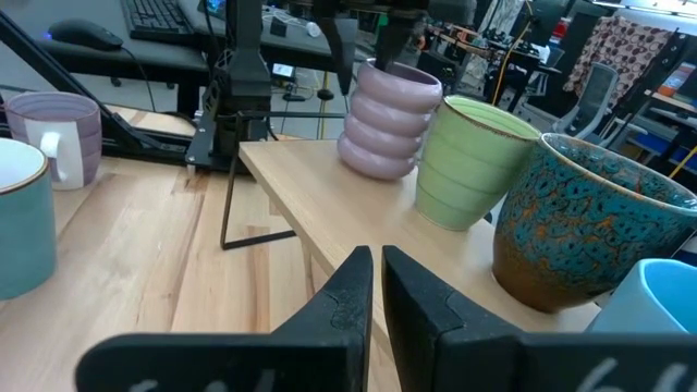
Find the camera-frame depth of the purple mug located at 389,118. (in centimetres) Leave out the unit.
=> 34
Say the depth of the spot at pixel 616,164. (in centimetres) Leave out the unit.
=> 27
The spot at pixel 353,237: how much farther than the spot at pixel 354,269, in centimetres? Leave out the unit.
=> 20
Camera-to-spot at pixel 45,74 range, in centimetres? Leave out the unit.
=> 46
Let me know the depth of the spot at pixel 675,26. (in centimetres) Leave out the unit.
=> 356
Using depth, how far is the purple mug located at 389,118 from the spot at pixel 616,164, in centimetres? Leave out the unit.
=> 19
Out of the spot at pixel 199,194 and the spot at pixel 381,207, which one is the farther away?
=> spot at pixel 199,194
